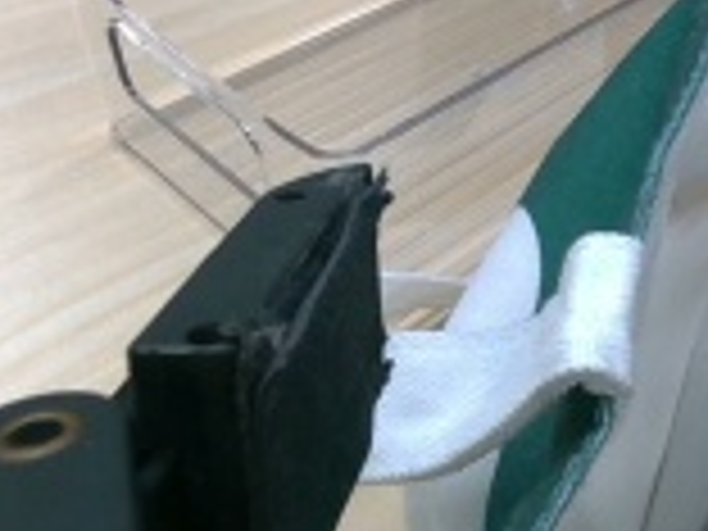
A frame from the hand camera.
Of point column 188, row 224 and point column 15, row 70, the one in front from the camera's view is point column 188, row 224.
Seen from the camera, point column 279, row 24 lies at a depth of 17.6 inches.
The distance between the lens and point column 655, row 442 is 10.6 inches.
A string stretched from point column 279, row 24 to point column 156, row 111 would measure 3.0 inches.
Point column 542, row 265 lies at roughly 6.6 inches from the camera.
